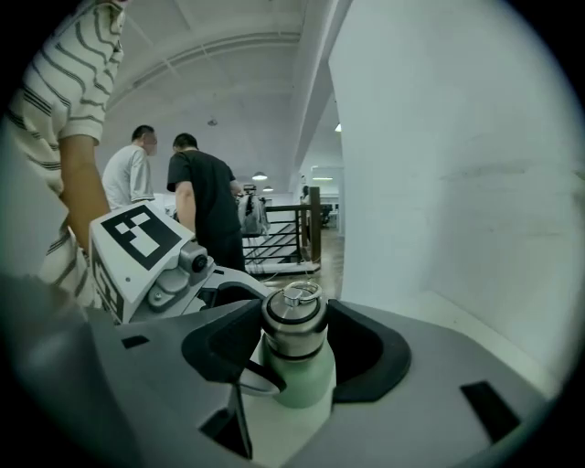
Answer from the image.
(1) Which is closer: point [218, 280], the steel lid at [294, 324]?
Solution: The steel lid at [294, 324].
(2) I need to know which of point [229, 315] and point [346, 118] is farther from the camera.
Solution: Point [346, 118].
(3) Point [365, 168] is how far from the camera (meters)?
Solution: 0.544 m.
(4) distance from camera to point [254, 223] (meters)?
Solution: 1.283 m.
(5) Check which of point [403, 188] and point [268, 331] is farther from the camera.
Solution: Point [403, 188].
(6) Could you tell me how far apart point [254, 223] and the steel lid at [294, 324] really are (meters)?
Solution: 1.268 m.
